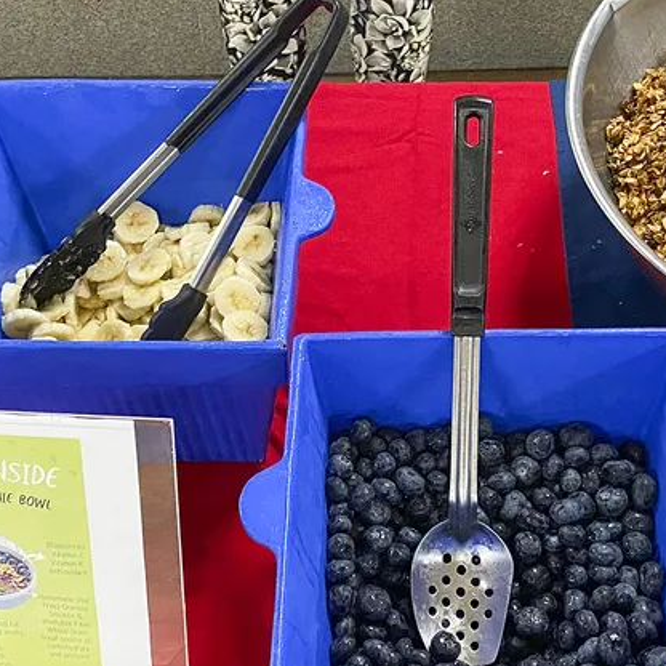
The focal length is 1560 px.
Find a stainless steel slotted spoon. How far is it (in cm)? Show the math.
Location: (463, 541)
Edges: (463, 657), (468, 98)
Size in the image = √((468 - 463)² + (657 - 98)²) = 559 px
True size ≈ 34.1 cm
Depth = focal length × true size / size in the image = 1560 × 34.1 / 559 = 95.2 cm
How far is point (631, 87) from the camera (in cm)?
128.7
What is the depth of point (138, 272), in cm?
113.0
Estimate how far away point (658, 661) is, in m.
0.890
